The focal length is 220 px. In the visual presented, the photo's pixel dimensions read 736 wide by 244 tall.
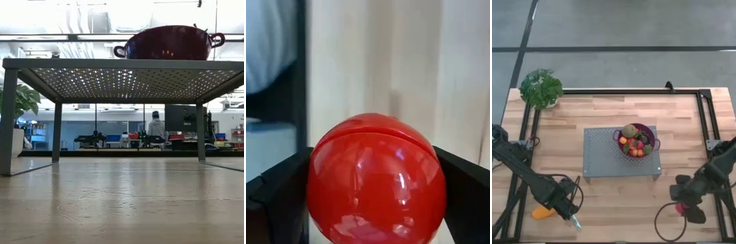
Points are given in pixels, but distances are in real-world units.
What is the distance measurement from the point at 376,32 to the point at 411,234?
179mm

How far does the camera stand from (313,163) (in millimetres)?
85

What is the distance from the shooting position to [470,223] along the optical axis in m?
0.076

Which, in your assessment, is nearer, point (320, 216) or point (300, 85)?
point (320, 216)

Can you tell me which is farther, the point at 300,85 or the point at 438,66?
the point at 300,85

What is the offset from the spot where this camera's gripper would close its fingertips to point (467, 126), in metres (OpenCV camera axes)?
(0.078, -0.014, 0.078)

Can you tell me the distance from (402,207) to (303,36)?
0.218m

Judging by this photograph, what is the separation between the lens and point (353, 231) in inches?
2.92

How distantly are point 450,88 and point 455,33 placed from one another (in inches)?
1.75

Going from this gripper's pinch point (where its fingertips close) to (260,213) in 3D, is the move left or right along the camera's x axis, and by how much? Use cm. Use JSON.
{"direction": "left", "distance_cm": 3.1}

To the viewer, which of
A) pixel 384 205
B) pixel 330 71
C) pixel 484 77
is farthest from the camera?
pixel 330 71

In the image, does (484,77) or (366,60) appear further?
(366,60)

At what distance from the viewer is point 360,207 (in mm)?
73

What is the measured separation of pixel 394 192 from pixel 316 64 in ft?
0.632

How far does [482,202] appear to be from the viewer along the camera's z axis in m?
0.070

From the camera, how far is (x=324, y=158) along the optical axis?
0.080 meters

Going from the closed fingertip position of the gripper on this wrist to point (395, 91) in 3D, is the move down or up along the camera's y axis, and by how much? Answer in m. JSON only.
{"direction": "up", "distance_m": 0.046}

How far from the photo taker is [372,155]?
2.97 inches

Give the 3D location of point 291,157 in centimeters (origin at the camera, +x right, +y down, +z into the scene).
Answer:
(-3.2, 1.5, 9.0)

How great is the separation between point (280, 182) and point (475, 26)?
183mm

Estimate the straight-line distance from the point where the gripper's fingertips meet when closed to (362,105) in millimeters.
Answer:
115

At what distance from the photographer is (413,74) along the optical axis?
19.8cm

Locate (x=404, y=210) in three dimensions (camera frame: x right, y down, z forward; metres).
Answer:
(0.012, 0.029, 0.073)

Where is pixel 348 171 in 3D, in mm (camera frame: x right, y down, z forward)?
(-7, 17, 75)

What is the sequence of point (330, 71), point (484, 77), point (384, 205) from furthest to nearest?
point (330, 71), point (484, 77), point (384, 205)

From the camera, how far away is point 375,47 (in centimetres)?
20.8

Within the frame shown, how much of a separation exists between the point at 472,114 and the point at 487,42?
0.186 ft
